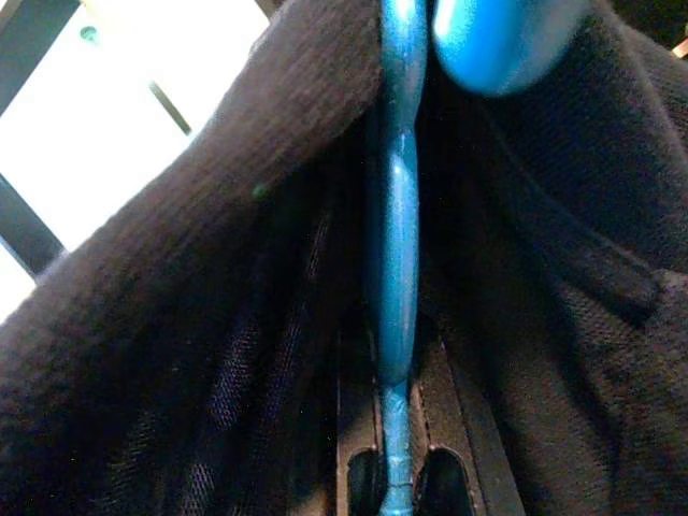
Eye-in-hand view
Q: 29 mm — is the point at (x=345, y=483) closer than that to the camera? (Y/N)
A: N
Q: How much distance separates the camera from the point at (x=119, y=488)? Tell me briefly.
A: Roughly 68 mm.
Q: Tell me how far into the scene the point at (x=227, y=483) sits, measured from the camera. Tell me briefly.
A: Depth: 74 mm.
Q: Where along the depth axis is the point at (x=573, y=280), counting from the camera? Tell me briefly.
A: 83 mm or so.
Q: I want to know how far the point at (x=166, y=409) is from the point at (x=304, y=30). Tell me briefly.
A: Roughly 62 mm.
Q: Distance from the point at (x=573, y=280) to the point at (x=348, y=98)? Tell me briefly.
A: Roughly 56 mm in a straight line.
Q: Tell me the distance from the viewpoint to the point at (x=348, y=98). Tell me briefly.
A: 60 mm or so.
